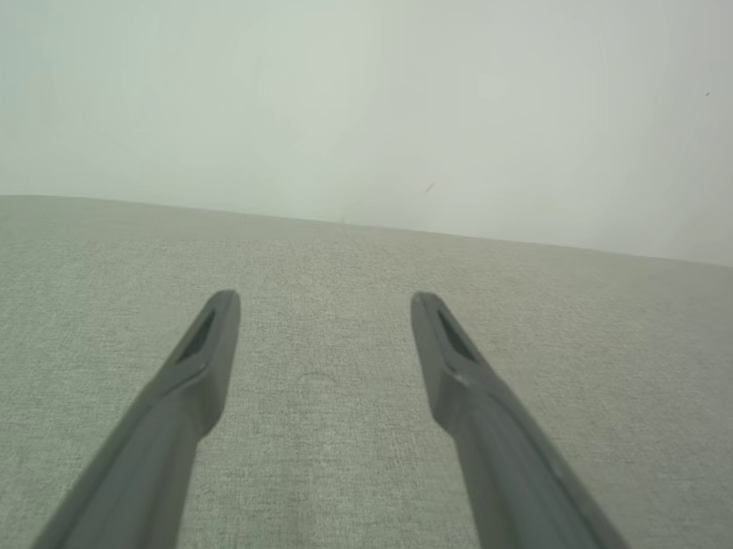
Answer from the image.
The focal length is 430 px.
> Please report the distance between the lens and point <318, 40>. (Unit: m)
0.548 m
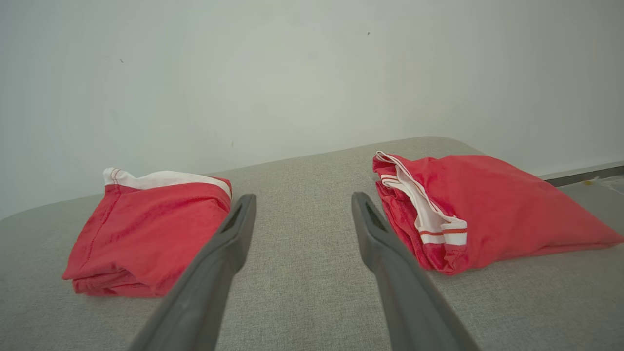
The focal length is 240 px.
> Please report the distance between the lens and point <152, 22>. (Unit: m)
0.508 m
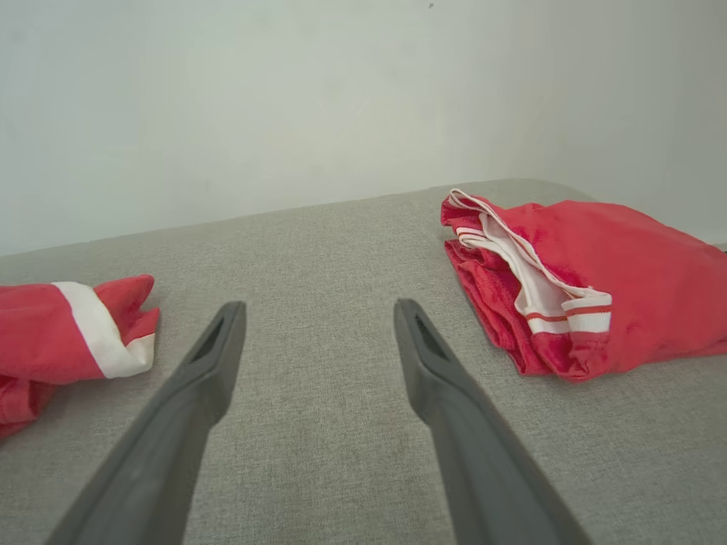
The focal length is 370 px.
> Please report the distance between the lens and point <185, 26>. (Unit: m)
0.509 m
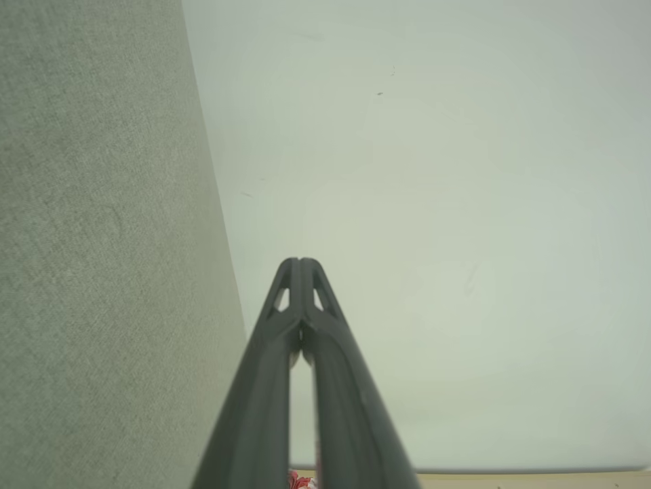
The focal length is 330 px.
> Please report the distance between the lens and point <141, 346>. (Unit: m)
0.227 m
